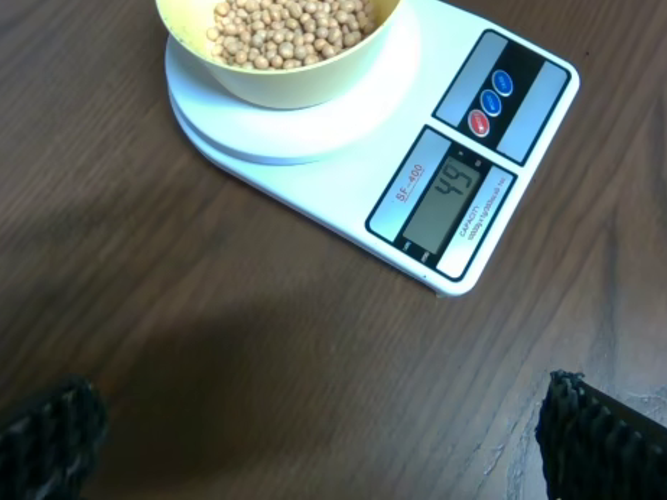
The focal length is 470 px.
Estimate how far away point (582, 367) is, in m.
0.225
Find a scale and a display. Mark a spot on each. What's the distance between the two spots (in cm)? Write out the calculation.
Scale: at (403, 162), depth ≈ 24.7 cm
Display: at (455, 182), depth ≈ 24.3 cm
Offset across the image ≈ 2.9 cm
Depth offset = 24.7 - 24.3 = 0.4 cm
Distance = √(offset across the image² + depth offset²) = √(2.9² + 0.4²) = 2.9 cm
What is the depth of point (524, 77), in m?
0.260
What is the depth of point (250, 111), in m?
0.245
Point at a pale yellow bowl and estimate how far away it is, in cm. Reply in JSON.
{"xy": [303, 87], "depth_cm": 21.4}
